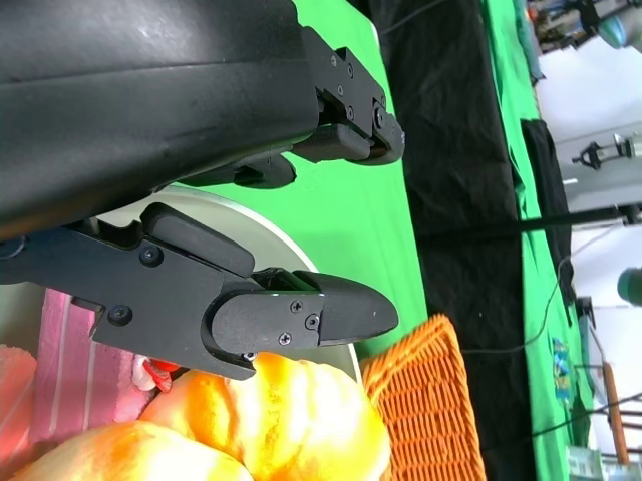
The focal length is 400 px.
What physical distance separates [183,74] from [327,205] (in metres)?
0.299

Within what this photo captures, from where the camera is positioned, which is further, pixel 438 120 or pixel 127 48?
pixel 438 120

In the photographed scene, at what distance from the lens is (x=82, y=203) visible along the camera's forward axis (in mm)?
67

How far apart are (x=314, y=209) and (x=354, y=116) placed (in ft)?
0.704

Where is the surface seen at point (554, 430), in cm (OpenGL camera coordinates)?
(44.3, -36.9, -75.8)

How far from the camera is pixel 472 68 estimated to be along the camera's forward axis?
726 millimetres

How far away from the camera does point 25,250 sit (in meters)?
0.079

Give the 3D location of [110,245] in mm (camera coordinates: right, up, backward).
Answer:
(-49, -1, -88)

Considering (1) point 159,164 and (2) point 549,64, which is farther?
(2) point 549,64

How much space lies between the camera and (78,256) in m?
0.085

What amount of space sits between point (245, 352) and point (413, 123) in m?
0.765

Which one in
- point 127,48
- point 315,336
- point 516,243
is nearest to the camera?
point 127,48

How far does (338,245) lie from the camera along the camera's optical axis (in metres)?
0.372

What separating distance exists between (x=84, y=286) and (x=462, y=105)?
2.550 feet

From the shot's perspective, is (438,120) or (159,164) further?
(438,120)

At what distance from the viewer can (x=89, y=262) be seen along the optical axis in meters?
0.086

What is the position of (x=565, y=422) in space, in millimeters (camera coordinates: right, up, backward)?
(481, -366, -785)

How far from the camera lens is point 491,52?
2.389ft

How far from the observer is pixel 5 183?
0.187 feet

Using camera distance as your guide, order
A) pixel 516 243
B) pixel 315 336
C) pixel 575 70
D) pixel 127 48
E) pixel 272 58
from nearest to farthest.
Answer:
pixel 127 48
pixel 272 58
pixel 315 336
pixel 516 243
pixel 575 70

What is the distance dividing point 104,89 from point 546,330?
34.48 inches

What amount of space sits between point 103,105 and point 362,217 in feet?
1.188

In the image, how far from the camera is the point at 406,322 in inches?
17.64
